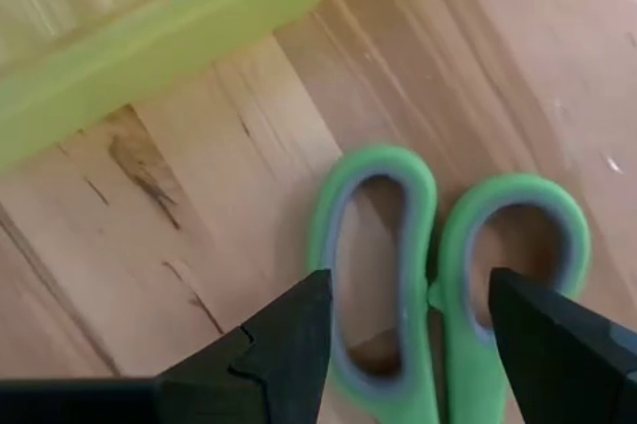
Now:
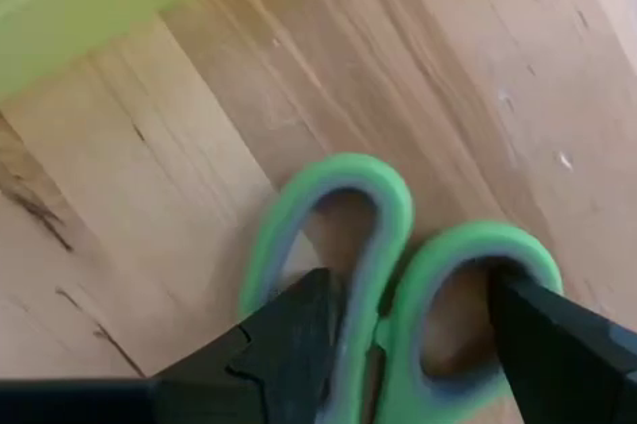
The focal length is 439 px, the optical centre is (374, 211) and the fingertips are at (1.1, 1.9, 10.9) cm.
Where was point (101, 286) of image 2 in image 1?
[201, 261]
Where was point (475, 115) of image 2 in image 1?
[534, 120]
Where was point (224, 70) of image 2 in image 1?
[321, 77]
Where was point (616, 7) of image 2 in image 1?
out of view
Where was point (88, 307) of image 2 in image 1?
[187, 277]
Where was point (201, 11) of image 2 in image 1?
[308, 29]
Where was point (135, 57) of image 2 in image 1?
[247, 65]
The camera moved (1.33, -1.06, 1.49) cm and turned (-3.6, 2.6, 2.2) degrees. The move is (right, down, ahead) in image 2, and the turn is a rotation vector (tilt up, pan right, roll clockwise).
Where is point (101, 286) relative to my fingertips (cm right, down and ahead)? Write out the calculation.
Match in image 1: (201, 261)
Lens distortion: small
With the camera's turn undone = (201, 261) rotated by (3.6, -2.6, -2.2) degrees = (180, 241)
Disparity in x = 180 - 101 = 79 px
Pixels from centre = 180 - 374 = -194 px
Depth = (focal length * move right - pixels from centre * move ahead) / disparity = (439 * 1.33 - (-194) * 1.49) / 79 = (583.87 - (-289.06)) / 79 = 872.93 / 79 = 11.0 cm
Right of the camera = (x - centre x) * depth / focal length = (101 - 374) * 11.0 / 439 = -6.8 cm
Down from the camera = (y - centre y) * depth / focal length = (286 - 211) * 11.0 / 439 = 1.9 cm
Offset = (right, down, depth) - fingertips = (-6.8, 1.9, 11.0) - (1.1, 1.9, 10.9) = (-7.9, 0.0, 0.1) cm
Between the fingers? no
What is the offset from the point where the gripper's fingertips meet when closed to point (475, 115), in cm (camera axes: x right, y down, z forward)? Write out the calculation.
Match in image 1: (534, 120)
Lens distortion: small
With the camera's turn undone = (534, 120) rotated by (3.6, -2.6, -2.2) degrees = (510, 87)
Disparity in x = 510 - 475 = 35 px
Pixels from centre = 510 - 374 = 136 px
Depth = (focal length * move right - pixels from centre * move ahead) / disparity = (439 * 1.33 - 136 * 1.49) / 35 = (583.87 - 202.64) / 35 = 381.23 / 35 = 10.9 cm
Right of the camera = (x - centre x) * depth / focal length = (475 - 374) * 10.9 / 439 = 2.5 cm
Down from the camera = (y - centre y) * depth / focal length = (115 - 211) * 10.9 / 439 = -2.4 cm
Offset = (right, down, depth) - fingertips = (2.5, -2.4, 10.9) - (1.1, 1.9, 10.9) = (1.4, -4.3, 0.0) cm
Between the fingers? no
